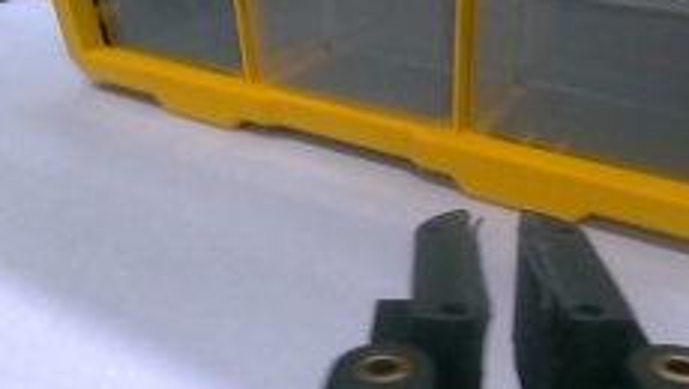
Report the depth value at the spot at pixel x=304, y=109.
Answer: 33.0 centimetres.
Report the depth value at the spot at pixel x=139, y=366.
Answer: 21.4 centimetres.
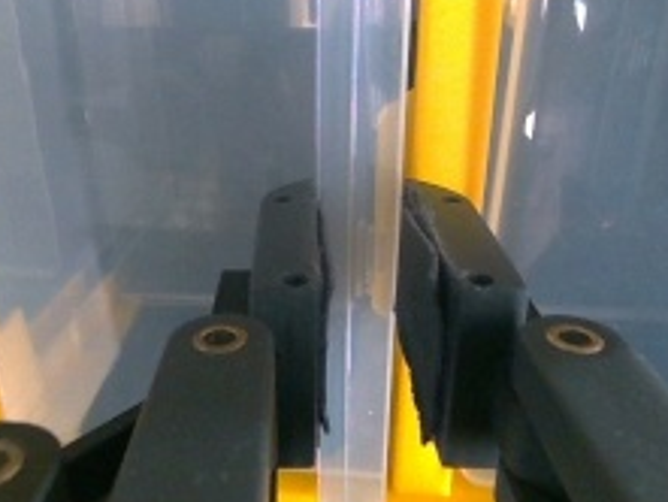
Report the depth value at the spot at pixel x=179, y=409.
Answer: 6.1 centimetres.
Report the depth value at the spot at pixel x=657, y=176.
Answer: 17.5 centimetres.
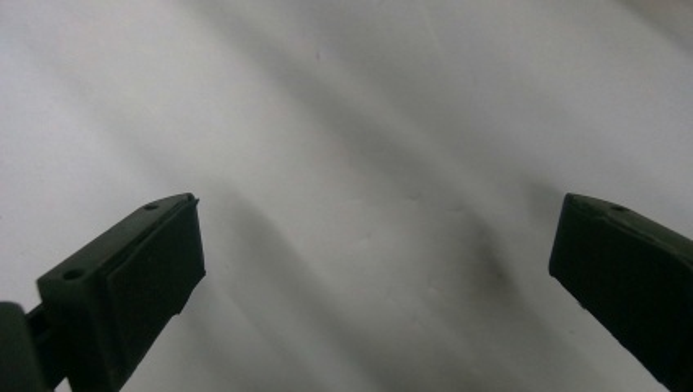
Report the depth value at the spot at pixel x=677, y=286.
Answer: 5.9 centimetres.
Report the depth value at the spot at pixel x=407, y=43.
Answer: 12.1 centimetres.
